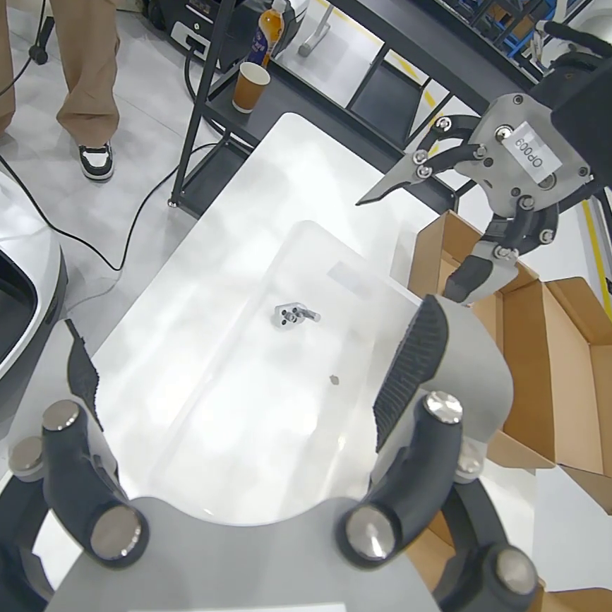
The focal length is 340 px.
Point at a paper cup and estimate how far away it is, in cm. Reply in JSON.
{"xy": [252, 82], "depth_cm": 73.2}
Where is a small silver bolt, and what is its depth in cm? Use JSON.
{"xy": [368, 529], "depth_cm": 5.3}
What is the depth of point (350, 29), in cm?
188.8
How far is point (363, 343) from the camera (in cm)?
42.5
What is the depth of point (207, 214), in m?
0.413
